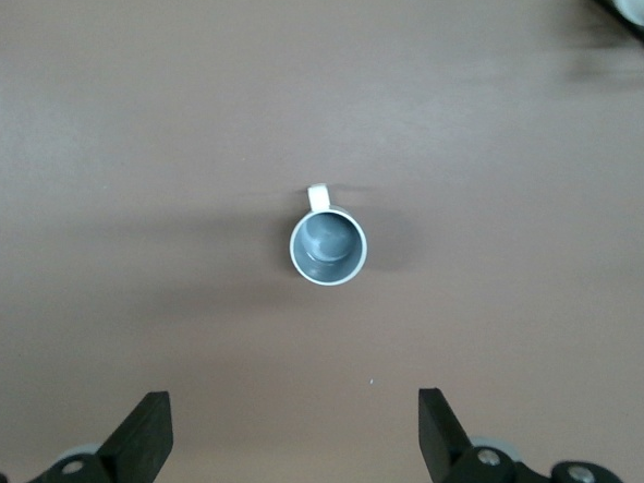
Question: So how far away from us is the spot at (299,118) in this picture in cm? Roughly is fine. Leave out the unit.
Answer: 51

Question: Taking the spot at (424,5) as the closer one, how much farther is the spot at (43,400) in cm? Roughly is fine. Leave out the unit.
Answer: 11

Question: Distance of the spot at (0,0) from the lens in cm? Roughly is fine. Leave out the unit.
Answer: 50

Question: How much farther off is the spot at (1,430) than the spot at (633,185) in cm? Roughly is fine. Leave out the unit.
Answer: 9

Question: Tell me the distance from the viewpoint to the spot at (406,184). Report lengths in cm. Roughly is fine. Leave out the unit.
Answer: 53

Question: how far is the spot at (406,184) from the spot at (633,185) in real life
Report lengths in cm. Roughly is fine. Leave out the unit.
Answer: 28

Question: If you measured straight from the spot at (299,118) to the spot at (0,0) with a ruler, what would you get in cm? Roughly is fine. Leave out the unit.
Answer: 38

